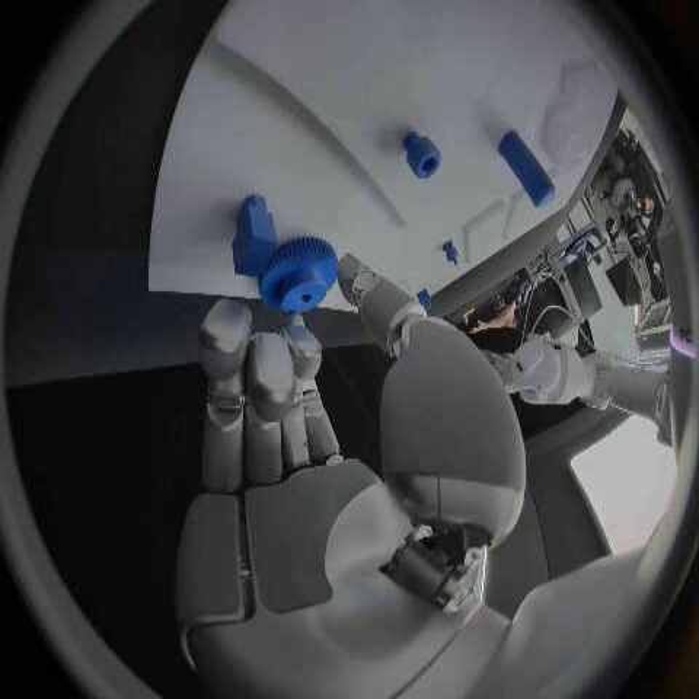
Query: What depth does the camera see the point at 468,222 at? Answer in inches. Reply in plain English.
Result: The camera sees the point at 468,222 at a depth of 6.3 in.
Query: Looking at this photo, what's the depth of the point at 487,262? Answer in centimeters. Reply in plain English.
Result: In this image, the depth of the point at 487,262 is roughly 31.3 cm.
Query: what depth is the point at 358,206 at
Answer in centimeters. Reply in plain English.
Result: The z-distance from the camera to the point at 358,206 is 10.9 cm.
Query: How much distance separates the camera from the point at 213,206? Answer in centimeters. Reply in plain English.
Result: The camera sees the point at 213,206 at a depth of 7.1 cm.
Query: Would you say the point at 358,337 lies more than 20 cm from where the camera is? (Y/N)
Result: Y
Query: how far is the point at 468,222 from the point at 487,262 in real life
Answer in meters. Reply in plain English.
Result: The distance of the point at 487,262 from the point at 468,222 is about 0.221 m.
